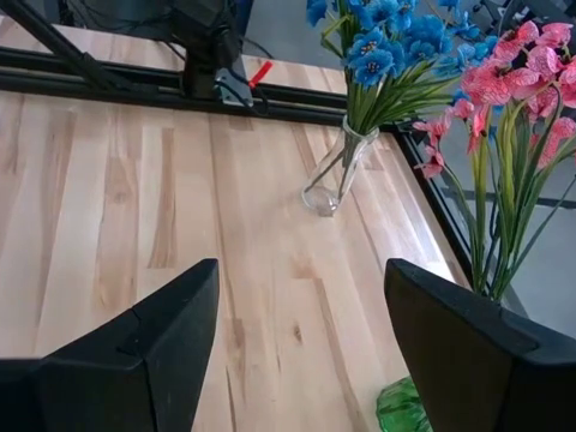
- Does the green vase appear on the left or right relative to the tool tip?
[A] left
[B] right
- B
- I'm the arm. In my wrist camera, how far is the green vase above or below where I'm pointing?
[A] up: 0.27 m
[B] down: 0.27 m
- B
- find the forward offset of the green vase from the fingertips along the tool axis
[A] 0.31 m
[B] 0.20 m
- B
